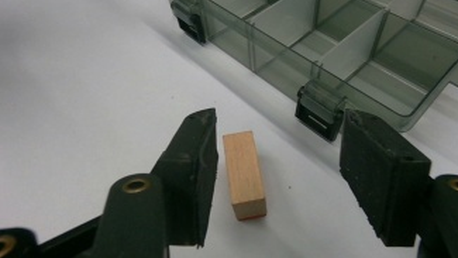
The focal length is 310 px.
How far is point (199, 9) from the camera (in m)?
0.202
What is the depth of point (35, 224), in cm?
15.0
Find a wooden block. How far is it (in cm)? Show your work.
Position in the image: (243, 175)
Endpoints: (238, 133), (250, 217)
Apparent span = sqrt((250 - 238)**2 + (217 - 133)**2) = 85 px
True span ~ 3.9 cm
Depth = focal length * true span / apparent span = 310 * 3.9 / 85 = 14.2 cm
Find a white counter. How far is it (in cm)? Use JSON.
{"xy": [61, 86], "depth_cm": 20.7}
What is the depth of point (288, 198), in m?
0.153
